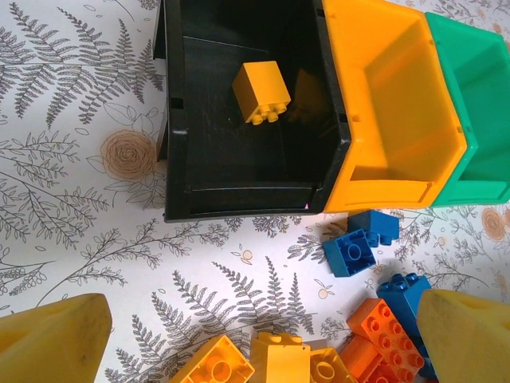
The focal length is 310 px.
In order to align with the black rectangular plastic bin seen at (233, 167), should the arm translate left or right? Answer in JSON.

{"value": "left"}

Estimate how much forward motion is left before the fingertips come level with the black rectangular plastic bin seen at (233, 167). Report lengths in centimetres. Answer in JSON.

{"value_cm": 17.0}

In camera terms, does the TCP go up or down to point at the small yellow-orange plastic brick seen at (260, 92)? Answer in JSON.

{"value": "up"}

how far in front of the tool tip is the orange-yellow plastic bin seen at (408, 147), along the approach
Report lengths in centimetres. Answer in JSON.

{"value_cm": 22.1}

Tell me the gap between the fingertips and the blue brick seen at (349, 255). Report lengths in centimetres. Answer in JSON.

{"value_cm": 17.5}

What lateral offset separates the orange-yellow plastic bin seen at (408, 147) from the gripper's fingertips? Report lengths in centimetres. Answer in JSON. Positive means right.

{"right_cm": 14.4}

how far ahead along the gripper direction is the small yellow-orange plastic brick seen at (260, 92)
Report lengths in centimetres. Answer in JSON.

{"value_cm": 19.0}

